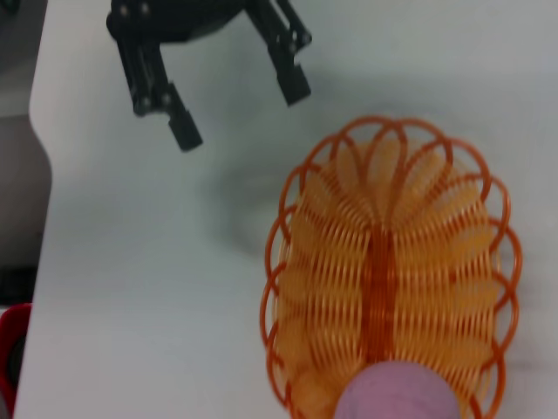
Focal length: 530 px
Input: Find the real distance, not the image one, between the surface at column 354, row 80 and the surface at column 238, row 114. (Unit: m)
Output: Roughly 0.080 m.
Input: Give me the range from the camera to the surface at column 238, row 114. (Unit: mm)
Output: Roughly 342 mm.
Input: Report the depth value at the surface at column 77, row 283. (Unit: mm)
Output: Roughly 302 mm.
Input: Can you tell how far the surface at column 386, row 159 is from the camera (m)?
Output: I'd estimate 0.296 m.
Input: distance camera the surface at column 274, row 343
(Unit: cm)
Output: Roughly 25.2 cm.
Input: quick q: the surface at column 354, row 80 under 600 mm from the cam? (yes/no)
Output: Yes.
